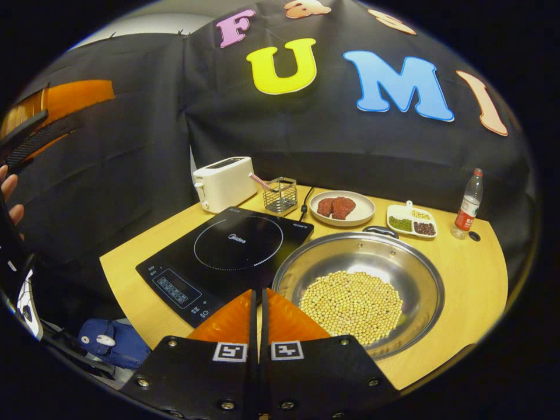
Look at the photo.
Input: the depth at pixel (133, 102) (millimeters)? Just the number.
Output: 672
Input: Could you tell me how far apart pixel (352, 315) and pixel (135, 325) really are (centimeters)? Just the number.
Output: 38.6
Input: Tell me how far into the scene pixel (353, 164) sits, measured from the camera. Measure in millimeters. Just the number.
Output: 644
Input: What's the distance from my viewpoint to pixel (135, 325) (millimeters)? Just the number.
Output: 203
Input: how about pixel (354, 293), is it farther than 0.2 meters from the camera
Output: Yes
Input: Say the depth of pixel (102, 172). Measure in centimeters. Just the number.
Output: 64.8
